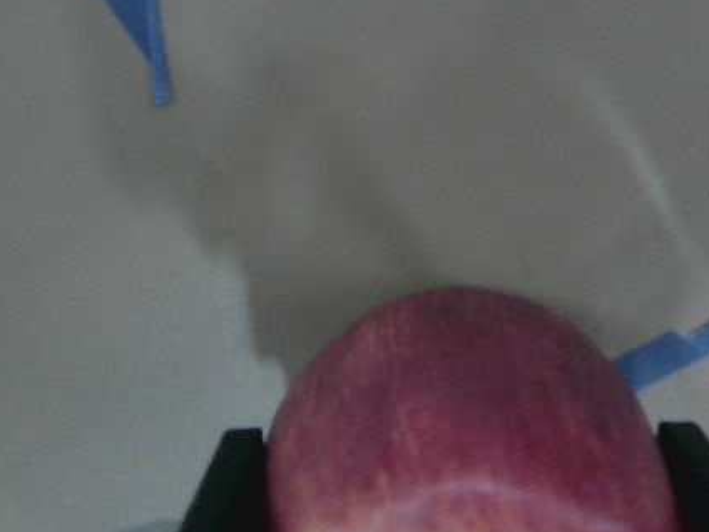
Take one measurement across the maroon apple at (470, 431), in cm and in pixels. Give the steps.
Real span: about 7.1 cm
Edge pixels: (271, 431), (651, 431)
Apparent span = 651 - 271 = 380 px
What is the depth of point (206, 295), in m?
0.152
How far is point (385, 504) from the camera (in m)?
0.118
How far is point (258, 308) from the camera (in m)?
0.153
